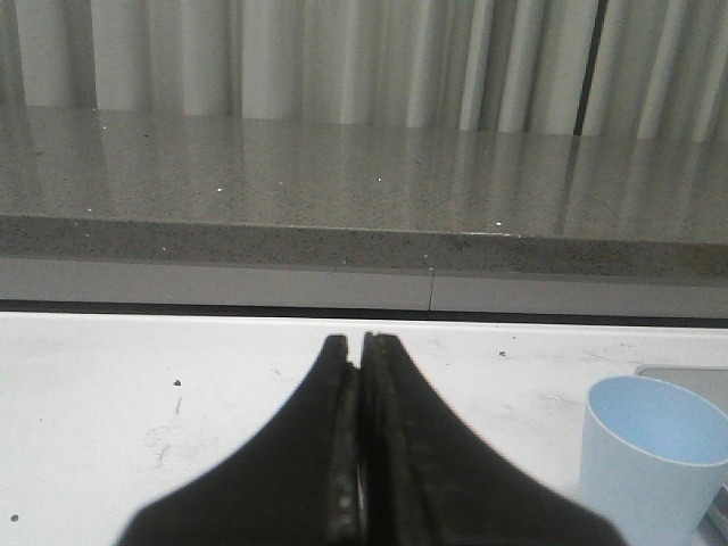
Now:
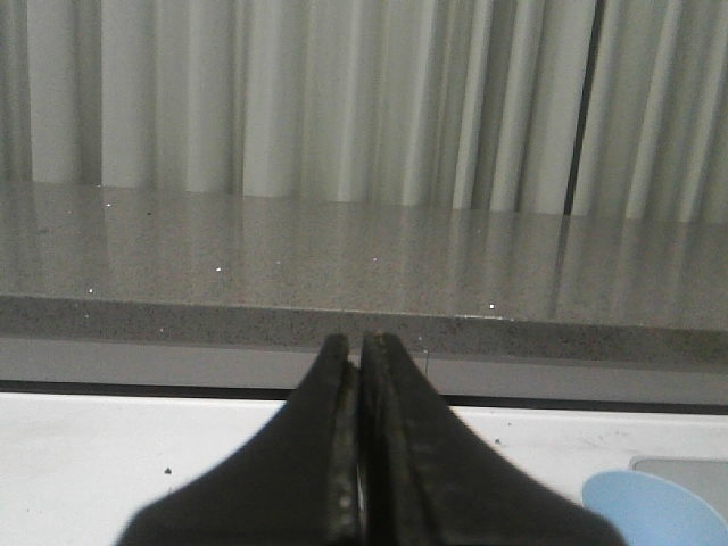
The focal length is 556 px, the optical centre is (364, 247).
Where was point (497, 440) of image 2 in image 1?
[502, 353]
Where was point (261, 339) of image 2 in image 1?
[264, 257]
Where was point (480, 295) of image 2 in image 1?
[487, 213]
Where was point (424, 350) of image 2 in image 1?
[430, 268]
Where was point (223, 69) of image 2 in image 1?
out of view
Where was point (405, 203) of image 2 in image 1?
[410, 125]
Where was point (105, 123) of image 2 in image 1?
[96, 42]
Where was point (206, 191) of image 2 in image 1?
[204, 115]
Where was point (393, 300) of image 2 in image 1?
[397, 218]
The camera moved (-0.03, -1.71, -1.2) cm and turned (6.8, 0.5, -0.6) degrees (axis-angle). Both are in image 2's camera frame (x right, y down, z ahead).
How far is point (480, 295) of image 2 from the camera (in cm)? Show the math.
Same point in image 1: (487, 213)
Lens distortion: small
Corrected for the turn = (487, 213) rotated by (-6.8, -0.5, 0.6) degrees = (482, 280)
Parallax in y = 280 − 295 = -15 px
Pixels from centre = 280 − 247 = 33 px
Depth = (focal length × move down − pixels from centre × move ahead) / parallax = (556 × (-1.71) − 33 × (-1.2)) / (-15) = (-950.76 − (-39.6)) / (-15) = -911.16 / (-15) = 60.7 cm
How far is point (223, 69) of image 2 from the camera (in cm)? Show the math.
Same point in image 1: out of view, so can't triangulate
Estimated depth ≈ 102.3 cm
